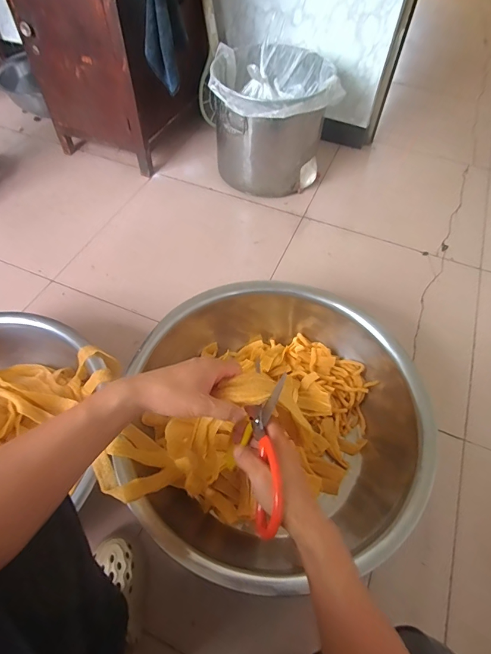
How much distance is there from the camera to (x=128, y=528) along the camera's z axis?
0.758 metres

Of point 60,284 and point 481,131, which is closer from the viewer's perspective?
point 60,284

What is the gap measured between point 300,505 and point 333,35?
163.2cm

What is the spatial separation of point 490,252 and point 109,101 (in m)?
1.429

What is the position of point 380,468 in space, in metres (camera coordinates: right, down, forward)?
(0.299, 0.315, 0.816)

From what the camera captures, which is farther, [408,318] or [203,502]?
[408,318]

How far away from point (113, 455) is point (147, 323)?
1.430 feet

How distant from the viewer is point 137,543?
74.6 cm

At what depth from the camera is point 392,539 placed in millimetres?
620

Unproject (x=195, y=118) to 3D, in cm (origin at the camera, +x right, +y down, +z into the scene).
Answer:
(-21.4, -89.6, 157.7)

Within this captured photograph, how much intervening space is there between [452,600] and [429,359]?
559 mm

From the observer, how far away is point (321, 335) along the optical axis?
98.2cm

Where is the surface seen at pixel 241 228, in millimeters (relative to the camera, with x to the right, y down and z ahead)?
(-13, -349, 1304)

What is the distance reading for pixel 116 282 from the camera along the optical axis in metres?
1.134

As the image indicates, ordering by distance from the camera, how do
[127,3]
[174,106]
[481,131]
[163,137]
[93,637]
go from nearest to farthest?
[93,637] → [127,3] → [174,106] → [163,137] → [481,131]

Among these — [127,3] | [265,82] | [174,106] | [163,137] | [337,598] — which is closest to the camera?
[337,598]

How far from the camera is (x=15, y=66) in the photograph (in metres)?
1.636

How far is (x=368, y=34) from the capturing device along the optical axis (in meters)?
1.328

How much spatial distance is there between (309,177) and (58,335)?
40.39 inches

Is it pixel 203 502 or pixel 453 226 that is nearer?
pixel 203 502

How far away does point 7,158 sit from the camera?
4.635 ft

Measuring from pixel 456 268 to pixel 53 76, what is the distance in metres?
1.485

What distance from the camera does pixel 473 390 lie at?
978 mm
